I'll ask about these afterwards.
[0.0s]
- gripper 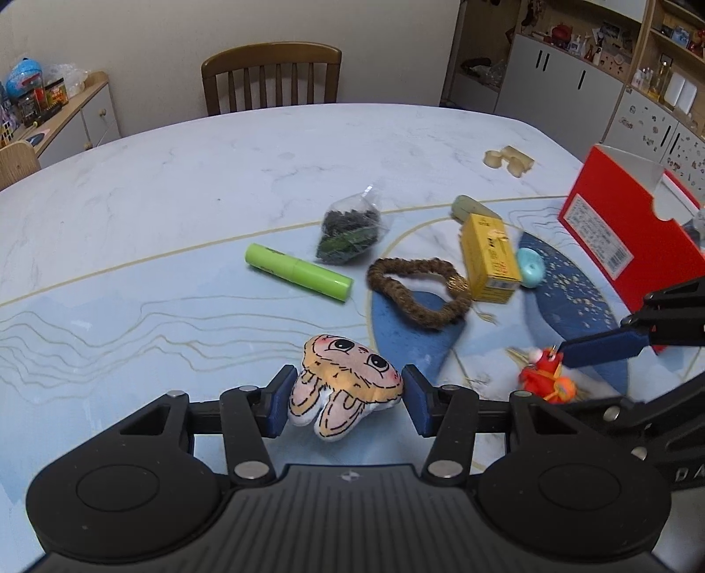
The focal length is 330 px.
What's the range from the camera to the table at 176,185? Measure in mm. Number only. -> 308
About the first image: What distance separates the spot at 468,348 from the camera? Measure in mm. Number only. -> 215
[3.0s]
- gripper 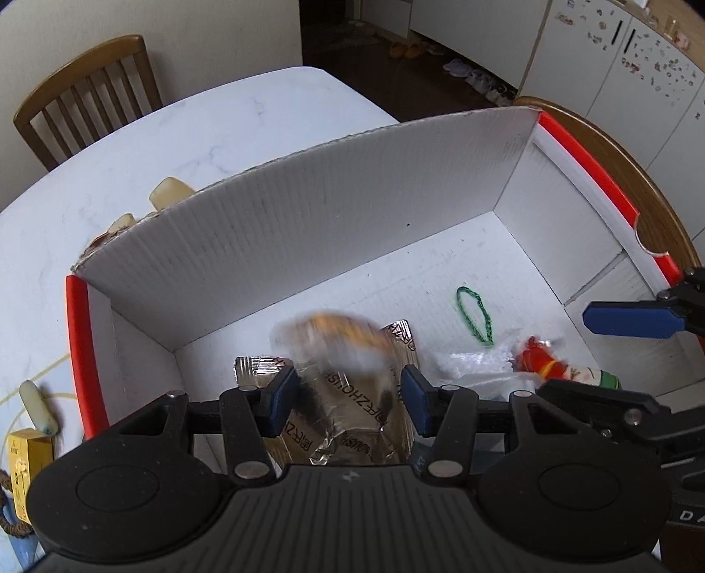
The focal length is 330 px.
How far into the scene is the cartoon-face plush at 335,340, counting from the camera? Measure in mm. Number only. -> 137
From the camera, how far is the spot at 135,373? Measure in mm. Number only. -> 129
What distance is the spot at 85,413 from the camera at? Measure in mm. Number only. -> 80
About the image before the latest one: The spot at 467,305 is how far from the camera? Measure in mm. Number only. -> 222
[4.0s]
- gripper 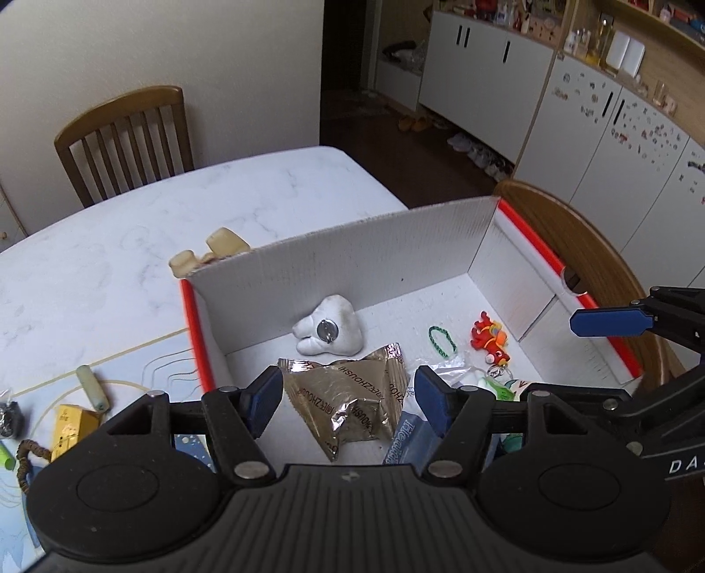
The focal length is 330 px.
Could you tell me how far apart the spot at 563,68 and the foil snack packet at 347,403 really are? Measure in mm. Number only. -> 1875
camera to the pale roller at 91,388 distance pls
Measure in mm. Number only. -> 222
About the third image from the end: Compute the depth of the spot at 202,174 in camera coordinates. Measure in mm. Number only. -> 323
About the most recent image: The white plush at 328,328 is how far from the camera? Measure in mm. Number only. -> 268
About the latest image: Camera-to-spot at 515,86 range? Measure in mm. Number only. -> 1436
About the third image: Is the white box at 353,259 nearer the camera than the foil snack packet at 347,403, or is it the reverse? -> foil snack packet
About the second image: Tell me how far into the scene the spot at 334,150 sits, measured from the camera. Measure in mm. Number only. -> 135
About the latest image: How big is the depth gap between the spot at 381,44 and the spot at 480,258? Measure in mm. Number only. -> 1925
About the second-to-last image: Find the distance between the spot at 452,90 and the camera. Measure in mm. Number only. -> 1678
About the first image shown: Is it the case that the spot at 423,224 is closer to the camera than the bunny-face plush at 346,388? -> No.
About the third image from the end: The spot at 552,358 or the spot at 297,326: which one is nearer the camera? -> spot at 552,358
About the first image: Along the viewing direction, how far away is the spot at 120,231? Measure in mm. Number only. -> 260
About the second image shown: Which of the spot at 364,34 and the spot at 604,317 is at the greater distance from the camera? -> spot at 364,34
